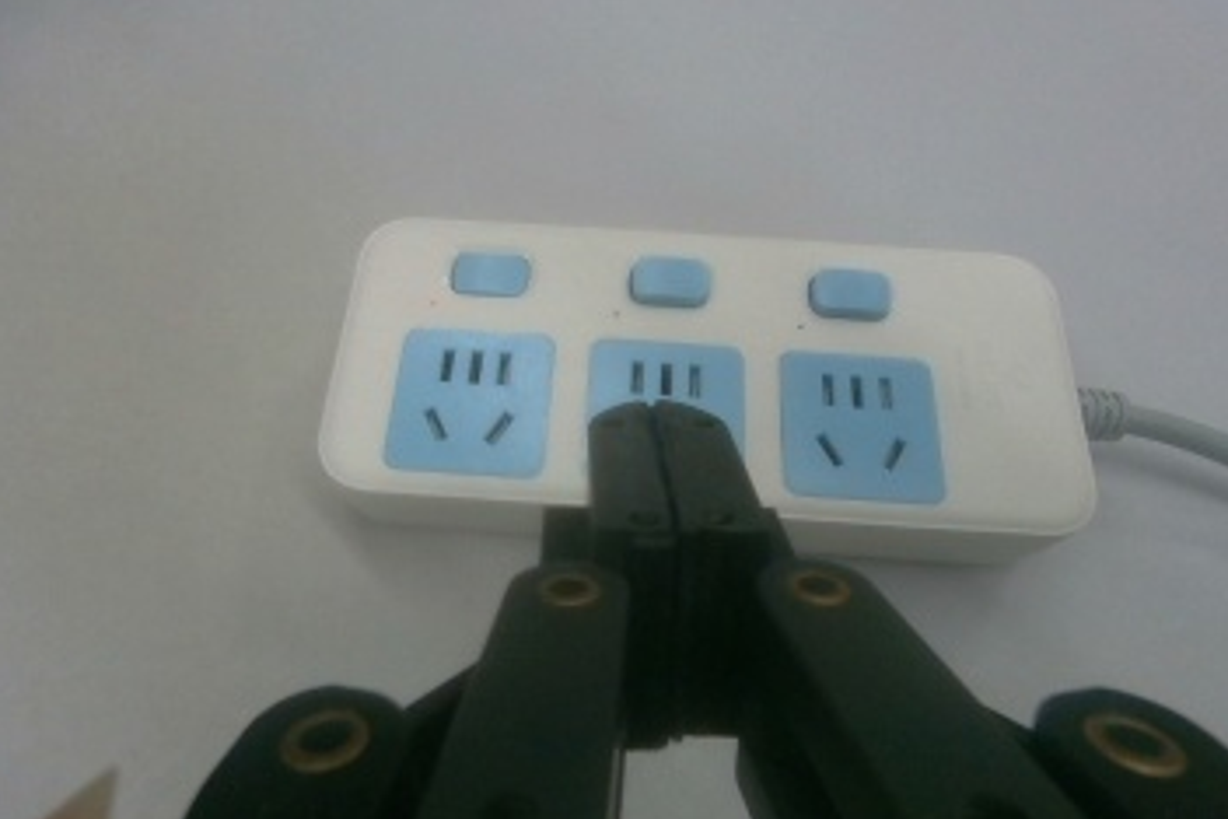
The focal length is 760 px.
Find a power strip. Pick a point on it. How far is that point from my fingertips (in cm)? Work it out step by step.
Where the fingertips would meet: pixel (643, 456), depth ≈ 11.2 cm
Power strip: pixel (876, 355), depth ≈ 17.1 cm
Forward = object depth - fingertip depth = 17.1 - 11.2 = 5.9 cm
Right of the fingertips ≈ 5.7 cm
Down from the fingertips ≈ -1.9 cm
Straight-line distance = sqrt(forward^2 + right^2 + down^2) = sqrt(5.9^2 + 5.7^2 + (-1.9)^2) = 8.4 cm
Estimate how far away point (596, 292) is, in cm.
17.7
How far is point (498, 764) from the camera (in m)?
0.053
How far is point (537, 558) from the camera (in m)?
0.182
